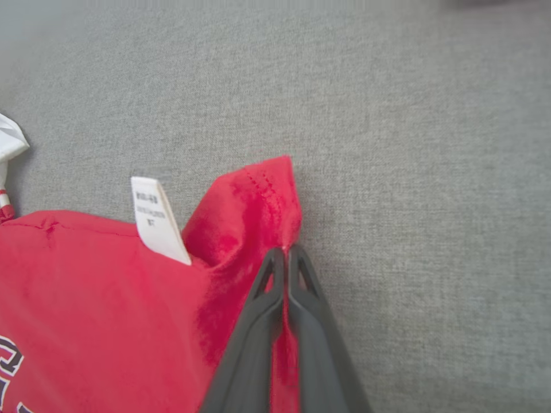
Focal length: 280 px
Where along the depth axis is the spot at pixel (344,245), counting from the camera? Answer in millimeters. 113
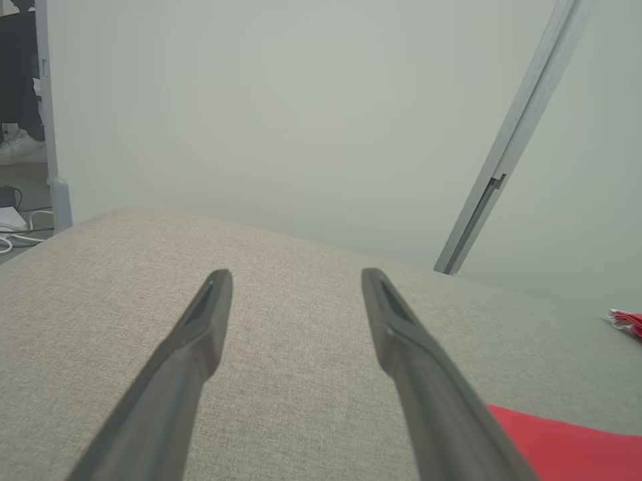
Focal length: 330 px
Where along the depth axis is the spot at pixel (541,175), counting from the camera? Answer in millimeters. 722
